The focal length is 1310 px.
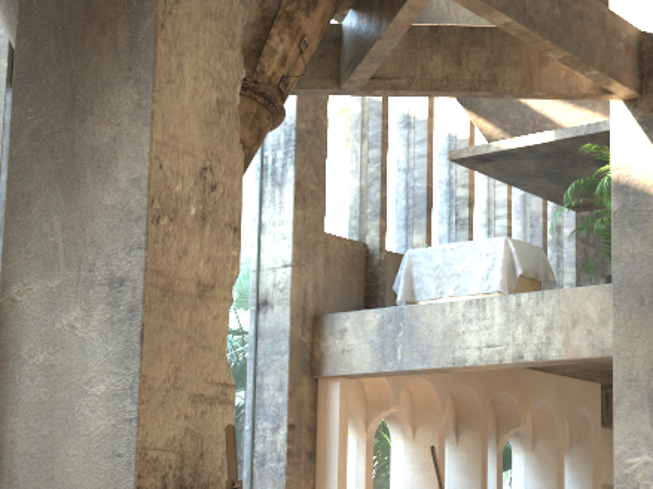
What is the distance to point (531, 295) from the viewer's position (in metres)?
13.1

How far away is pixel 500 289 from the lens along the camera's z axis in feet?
45.7

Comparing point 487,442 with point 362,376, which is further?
point 487,442

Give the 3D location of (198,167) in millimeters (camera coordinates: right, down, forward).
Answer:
(-613, -367, 6323)

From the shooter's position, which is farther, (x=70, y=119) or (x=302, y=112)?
(x=302, y=112)

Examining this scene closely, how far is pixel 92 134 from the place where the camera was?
6.39 meters

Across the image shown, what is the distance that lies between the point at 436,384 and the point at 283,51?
706cm

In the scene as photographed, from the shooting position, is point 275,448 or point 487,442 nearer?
point 275,448

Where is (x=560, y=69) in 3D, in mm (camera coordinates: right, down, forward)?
(2184, -1633, 12295)

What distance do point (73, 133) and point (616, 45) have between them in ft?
22.4

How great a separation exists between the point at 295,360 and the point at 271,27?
5580mm

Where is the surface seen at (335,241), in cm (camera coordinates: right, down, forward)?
(11, -3, 1555)

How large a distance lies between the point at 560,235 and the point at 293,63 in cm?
1044

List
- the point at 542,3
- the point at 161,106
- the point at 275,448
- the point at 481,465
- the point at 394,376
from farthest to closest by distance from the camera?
1. the point at 481,465
2. the point at 394,376
3. the point at 275,448
4. the point at 542,3
5. the point at 161,106

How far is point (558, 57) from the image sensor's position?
11323mm

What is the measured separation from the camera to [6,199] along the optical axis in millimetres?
6754

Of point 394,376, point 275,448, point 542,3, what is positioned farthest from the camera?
point 394,376

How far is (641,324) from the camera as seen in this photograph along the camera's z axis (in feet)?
38.8

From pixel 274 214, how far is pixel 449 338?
2.70 meters

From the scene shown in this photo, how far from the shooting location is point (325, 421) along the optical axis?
14.7m

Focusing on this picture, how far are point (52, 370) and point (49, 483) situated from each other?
539 mm

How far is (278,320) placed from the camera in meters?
14.7

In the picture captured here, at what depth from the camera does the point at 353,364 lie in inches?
567
